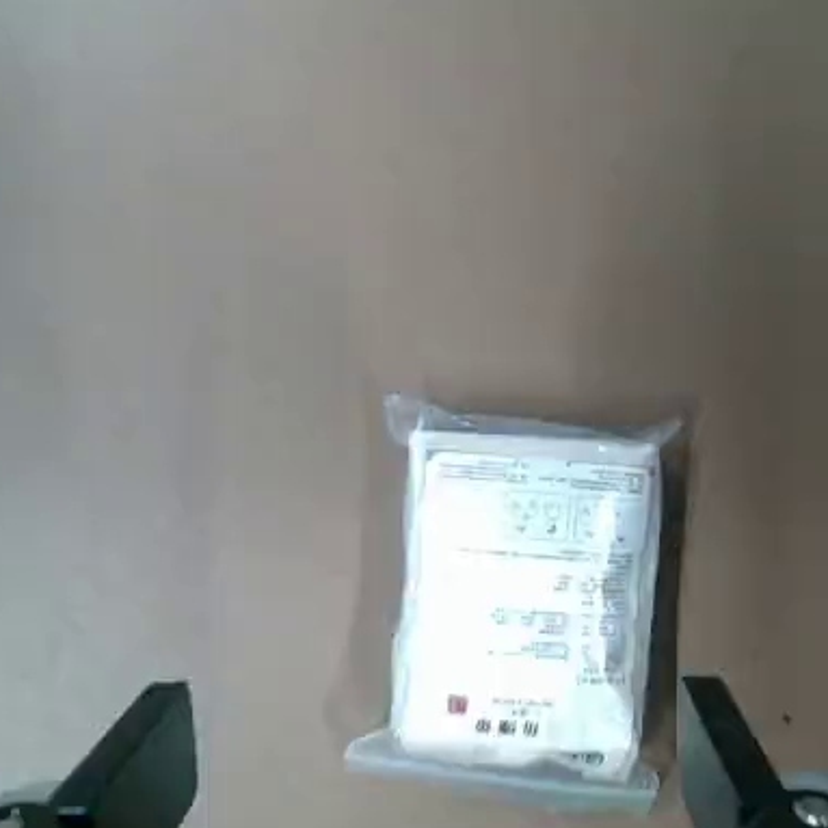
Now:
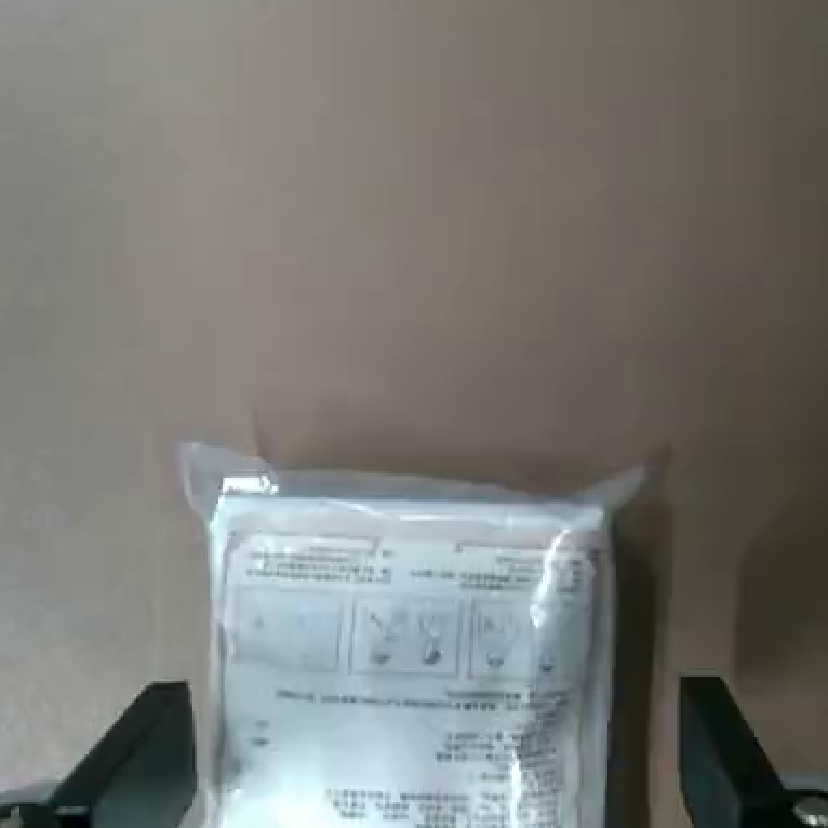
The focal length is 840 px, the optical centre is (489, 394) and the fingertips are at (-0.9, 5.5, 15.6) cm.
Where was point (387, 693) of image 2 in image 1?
[524, 549]
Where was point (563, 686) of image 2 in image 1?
[629, 550]
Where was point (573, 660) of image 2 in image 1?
[636, 535]
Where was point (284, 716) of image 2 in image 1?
[461, 564]
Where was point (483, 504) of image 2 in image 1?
[583, 439]
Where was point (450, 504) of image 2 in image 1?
[563, 438]
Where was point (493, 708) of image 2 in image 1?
[588, 560]
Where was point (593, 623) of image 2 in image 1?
[649, 512]
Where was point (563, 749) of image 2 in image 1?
[628, 589]
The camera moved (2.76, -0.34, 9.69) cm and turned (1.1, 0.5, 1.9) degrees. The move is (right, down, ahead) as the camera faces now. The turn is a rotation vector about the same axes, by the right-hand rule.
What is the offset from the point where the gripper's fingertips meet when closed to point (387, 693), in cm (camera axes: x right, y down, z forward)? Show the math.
Match in image 1: (524, 549)
Lens distortion: small
Corrected for the turn = (524, 549) rotated by (-1.1, -0.5, -1.9) degrees = (522, 565)
Shift in x = 522 − 387 = 135 px
Pixels from centre = 522 − 489 = 33 px
Depth = (focal length × move right − pixels from centre × move ahead) / shift = (840 × 2.76 − 33 × 9.69) / 135 = (2318.4 − 319.77) / 135 = 1998.63 / 135 = 14.8 cm
Right of the camera = (x − centre x) × depth / focal length = (387 − 489) × 14.8 / 840 = -1.8 cm
Down from the camera = (y − centre y) × depth / focal length = (693 − 394) × 14.8 / 840 = 5.3 cm
Offset = (right, down, depth) − fingertips = (-1.8, 5.3, 14.8) − (-0.9, 5.5, 15.6) = (-0.9, -0.2, -0.8) cm
Between the fingers? yes
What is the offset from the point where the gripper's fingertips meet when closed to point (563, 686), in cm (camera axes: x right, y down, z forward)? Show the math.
Match in image 1: (629, 550)
Lens distortion: small
Corrected for the turn = (629, 550) rotated by (-1.1, -0.5, -1.9) degrees = (627, 562)
Shift in y = 562 − 686 = -124 px
Pixels from centre = 562 − 394 = 168 px
Depth = (focal length × move down − pixels from centre × move ahead) / shift = (840 × (-0.34) − 168 × 9.69) / (-124) = (-285.6 − 1627.92) / (-124) = -1913.52 / (-124) = 15.4 cm
Right of the camera = (x − centre x) × depth / focal length = (563 − 489) × 15.4 / 840 = 1.4 cm
Down from the camera = (y − centre y) × depth / focal length = (686 − 394) × 15.4 / 840 = 5.4 cm
Offset = (right, down, depth) − fingertips = (1.4, 5.4, 15.4) − (-0.9, 5.5, 15.6) = (2.3, -0.1, -0.2) cm
Between the fingers? maybe
